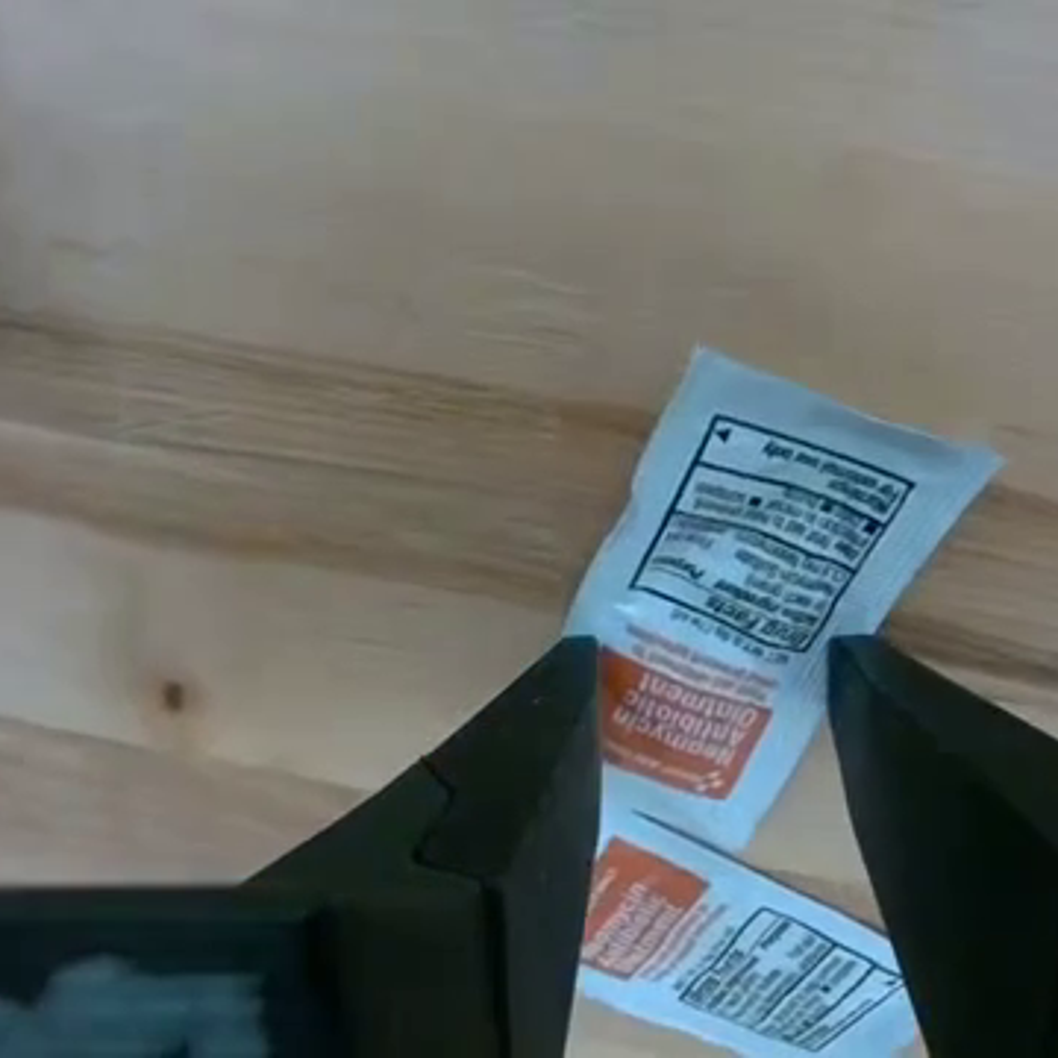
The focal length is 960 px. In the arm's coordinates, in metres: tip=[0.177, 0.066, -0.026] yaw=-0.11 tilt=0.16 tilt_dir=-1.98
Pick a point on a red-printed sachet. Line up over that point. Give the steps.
Red-printed sachet: pixel (750, 589)
Where the gripper would land: (743, 686)
Error right in the picture ~ -0.001 m
Error up in the picture ~ 0.014 m
Picture right, in the arm's axes = (cos(yaw), sin(yaw)) = (cos(-0.11), sin(-0.11)) = (0.994, -0.110)
Picture up, in the arm's axes = (-sin(yaw), cos(yaw)) = (0.110, 0.994)
Move = error right * picture right + error up * picture up = -0.001 * (0.994, -0.110) + 0.014 * (0.110, 0.994) = (0.001, 0.014) m
Goal = tip + move = (0.177, 0.066) + (0.001, 0.014) = (0.178, 0.080) m
Distance to move = sqrt(0.001**2 + 0.014**2) = 0.014 m
Already lined up (within 0.02 m)? 0.014 < 0.02, so yes
